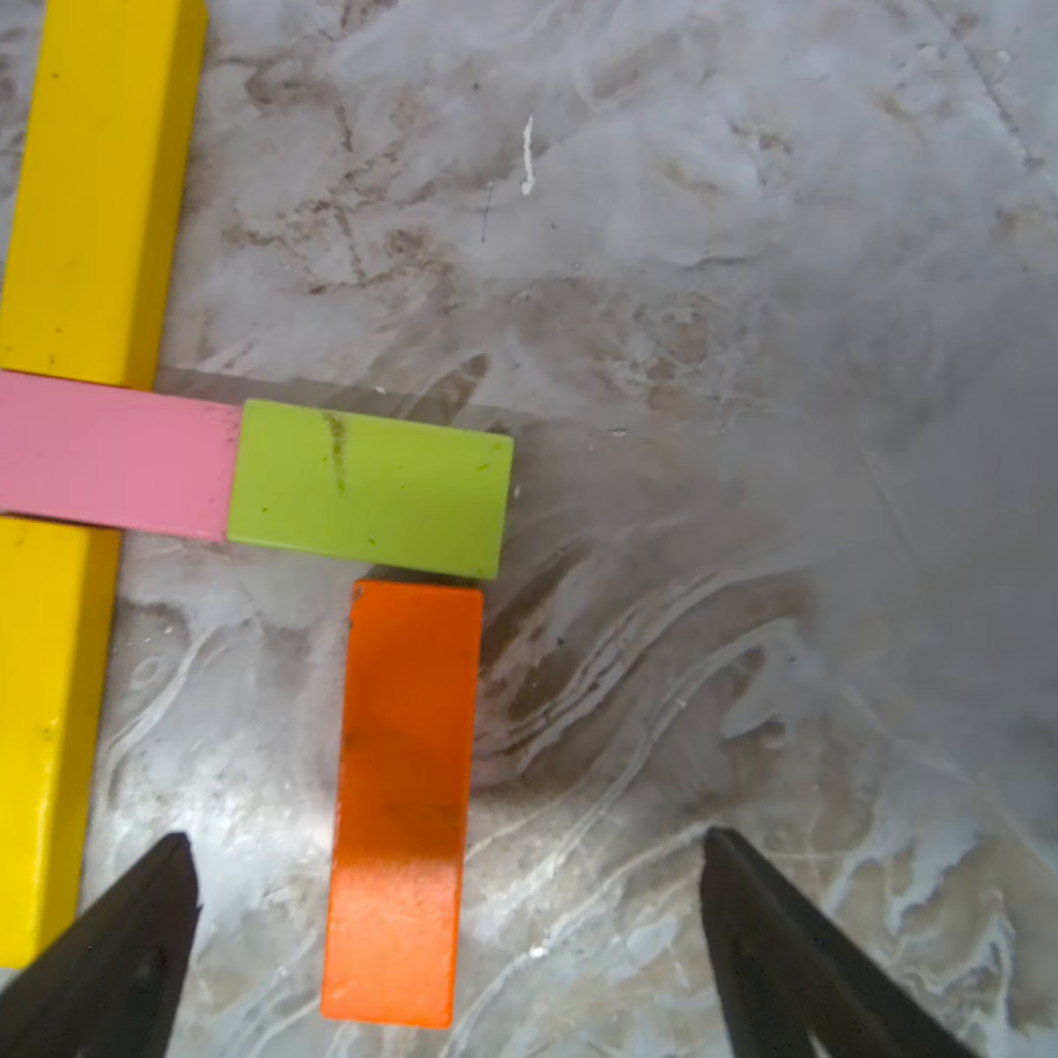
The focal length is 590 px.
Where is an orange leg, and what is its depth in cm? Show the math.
Location: (406, 796)
Edges: (337, 799), (467, 809)
Apparent span = sqrt((467 - 337)^2 + (809 - 799)^2) = 130 px
Real span: about 2.8 cm
Distance from the camera = focal length * real span / apparent span = 590 * 2.8 / 130 = 12.7 cm
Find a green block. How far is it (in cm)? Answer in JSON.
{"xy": [368, 490], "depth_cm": 12.9}
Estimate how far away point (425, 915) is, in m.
0.129
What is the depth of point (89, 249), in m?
0.131
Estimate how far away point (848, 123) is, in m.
0.145
